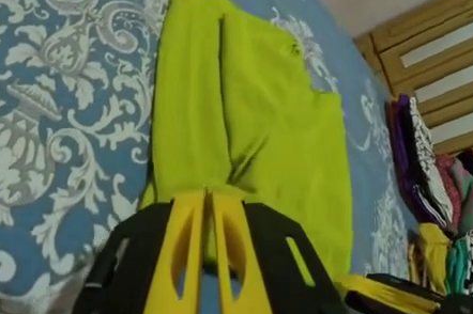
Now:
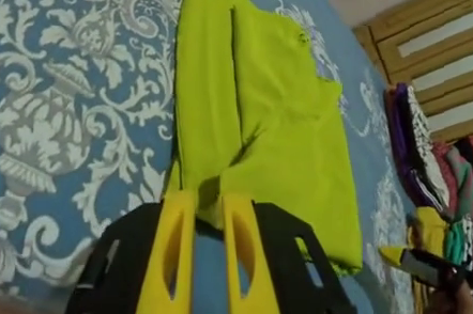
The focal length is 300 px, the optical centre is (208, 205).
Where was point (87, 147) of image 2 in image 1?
[50, 175]
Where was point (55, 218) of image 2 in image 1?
[11, 253]
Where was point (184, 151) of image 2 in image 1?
[160, 175]
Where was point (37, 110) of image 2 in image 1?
out of view
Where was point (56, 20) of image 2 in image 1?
[25, 38]
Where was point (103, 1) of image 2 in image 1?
[78, 15]
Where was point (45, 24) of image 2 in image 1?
[13, 42]
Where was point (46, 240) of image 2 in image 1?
[2, 276]
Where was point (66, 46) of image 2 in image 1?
[34, 65]
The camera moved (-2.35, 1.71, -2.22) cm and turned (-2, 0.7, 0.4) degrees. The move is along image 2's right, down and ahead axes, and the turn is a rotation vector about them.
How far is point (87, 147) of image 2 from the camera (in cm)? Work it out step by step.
In image 1: (50, 175)
Lens distortion: too large to triangulate
Estimated depth ≈ 22.3 cm
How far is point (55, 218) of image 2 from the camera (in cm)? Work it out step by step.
In image 1: (11, 253)
Lens distortion: too large to triangulate
Estimated depth ≈ 19.2 cm
